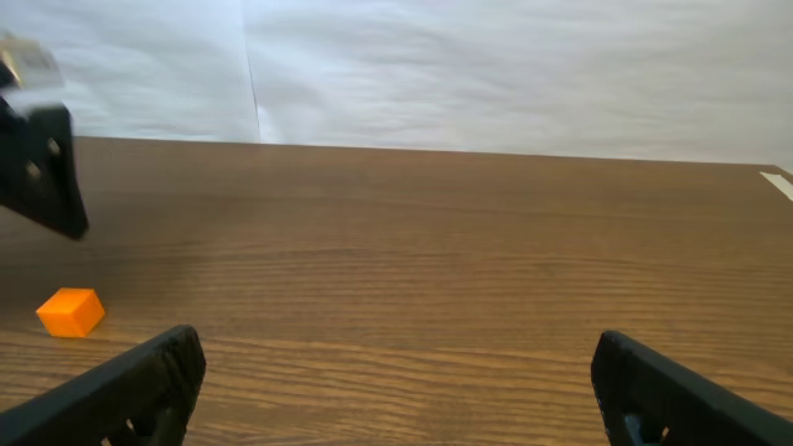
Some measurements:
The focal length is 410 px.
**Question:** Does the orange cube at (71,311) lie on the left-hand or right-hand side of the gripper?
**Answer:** left

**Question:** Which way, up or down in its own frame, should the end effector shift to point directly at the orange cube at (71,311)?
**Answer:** down

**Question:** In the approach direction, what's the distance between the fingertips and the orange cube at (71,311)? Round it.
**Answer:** 16 cm

